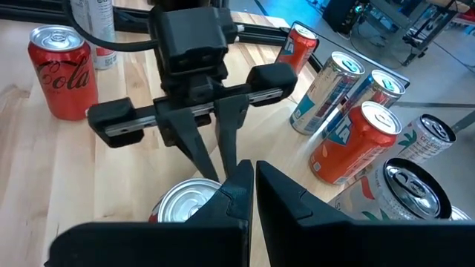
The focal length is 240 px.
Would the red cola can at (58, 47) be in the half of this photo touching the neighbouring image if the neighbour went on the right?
no

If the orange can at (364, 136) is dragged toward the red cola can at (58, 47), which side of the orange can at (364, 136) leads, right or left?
left

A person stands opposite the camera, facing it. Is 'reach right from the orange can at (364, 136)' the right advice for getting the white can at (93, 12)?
yes

